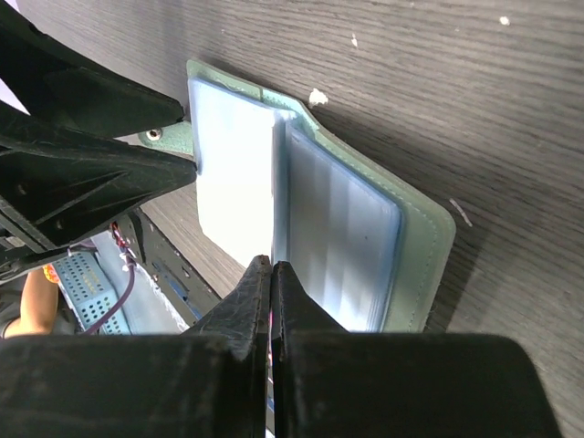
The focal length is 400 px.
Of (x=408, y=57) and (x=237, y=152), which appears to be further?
(x=237, y=152)

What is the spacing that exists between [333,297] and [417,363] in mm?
128

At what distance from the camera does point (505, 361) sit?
0.109ft

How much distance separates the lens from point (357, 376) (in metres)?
0.03

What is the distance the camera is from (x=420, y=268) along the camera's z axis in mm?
122

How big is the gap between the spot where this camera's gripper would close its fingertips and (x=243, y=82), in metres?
0.08

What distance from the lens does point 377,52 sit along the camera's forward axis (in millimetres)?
119

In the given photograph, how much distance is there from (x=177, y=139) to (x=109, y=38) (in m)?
0.12

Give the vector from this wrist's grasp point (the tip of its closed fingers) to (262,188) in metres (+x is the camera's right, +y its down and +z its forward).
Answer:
(-0.006, -0.031, 0.025)

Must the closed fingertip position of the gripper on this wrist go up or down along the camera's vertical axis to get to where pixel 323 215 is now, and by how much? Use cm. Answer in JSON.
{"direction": "up", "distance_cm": 1.9}

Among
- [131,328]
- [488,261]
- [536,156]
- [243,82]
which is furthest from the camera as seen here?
[131,328]

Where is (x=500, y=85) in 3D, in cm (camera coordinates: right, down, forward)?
(5.0, -3.2, 9.6)

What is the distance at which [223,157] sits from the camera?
190 mm

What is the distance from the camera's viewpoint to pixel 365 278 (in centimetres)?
13.8

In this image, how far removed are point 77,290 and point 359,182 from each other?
0.86m

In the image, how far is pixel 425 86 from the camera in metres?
0.11

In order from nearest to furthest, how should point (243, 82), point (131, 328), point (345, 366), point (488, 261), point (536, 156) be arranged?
point (345, 366), point (536, 156), point (488, 261), point (243, 82), point (131, 328)

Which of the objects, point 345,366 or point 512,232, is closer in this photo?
point 345,366

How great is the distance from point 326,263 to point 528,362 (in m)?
0.12

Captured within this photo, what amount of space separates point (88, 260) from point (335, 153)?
0.88 metres

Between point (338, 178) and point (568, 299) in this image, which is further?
point (338, 178)

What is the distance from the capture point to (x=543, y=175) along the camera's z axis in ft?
0.32

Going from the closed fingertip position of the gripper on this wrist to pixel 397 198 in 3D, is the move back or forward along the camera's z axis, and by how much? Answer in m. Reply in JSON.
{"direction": "back", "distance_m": 0.028}

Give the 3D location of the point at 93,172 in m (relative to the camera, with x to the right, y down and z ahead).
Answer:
(-0.092, -0.022, 0.179)

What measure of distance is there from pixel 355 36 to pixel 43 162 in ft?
0.45

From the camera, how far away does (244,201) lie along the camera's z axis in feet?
0.63

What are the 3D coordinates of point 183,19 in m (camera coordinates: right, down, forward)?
(-0.055, -0.101, 0.197)
